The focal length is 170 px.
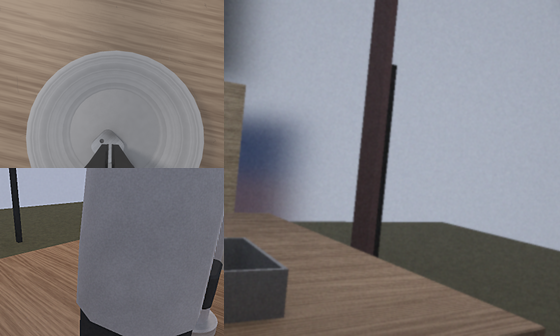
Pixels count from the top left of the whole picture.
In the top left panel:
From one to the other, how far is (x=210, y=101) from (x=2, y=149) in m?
0.20

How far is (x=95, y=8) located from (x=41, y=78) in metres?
0.08

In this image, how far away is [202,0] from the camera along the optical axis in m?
0.15

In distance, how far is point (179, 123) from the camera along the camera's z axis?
146 mm

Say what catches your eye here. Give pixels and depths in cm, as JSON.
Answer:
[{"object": "key", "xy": [107, 139], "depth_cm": 15.4}, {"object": "plate", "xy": [118, 107], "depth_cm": 15.6}]

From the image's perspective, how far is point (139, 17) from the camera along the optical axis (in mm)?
156

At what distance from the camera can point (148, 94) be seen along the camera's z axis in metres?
0.15

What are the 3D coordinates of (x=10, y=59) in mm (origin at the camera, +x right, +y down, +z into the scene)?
(-95, -23, 160)

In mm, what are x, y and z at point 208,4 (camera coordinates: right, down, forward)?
(88, -73, 155)

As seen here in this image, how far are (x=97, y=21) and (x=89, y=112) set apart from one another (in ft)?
0.28

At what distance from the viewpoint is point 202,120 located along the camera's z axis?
15.9 cm

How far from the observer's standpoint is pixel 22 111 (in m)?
0.16

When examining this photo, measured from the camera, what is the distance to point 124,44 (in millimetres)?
158

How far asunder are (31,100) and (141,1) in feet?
0.46

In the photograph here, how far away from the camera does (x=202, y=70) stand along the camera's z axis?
0.16m
